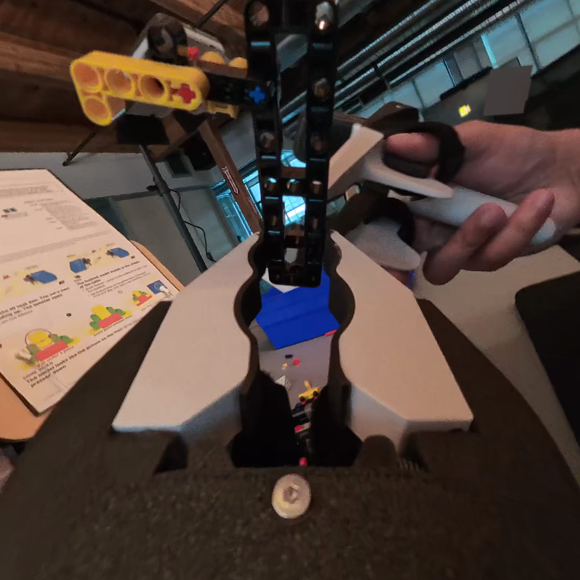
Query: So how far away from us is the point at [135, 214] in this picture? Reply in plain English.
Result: The estimated depth of the point at [135, 214] from the camera is 486.6 centimetres.
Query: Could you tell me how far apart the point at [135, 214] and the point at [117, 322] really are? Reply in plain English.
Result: As the crow flies, the point at [135, 214] to the point at [117, 322] is 491.8 centimetres.
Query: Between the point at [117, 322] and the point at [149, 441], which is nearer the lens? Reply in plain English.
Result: The point at [149, 441] and the point at [117, 322] differ in depth, and the closer of them is the point at [149, 441].
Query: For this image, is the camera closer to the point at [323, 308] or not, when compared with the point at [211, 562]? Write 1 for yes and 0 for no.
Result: 0
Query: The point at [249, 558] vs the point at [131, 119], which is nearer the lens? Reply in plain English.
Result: Of the point at [249, 558] and the point at [131, 119], the camera is closer to the point at [249, 558].
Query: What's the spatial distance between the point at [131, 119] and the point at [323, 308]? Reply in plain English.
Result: distance from the point at [131, 119] to the point at [323, 308] is roughly 70.5 centimetres
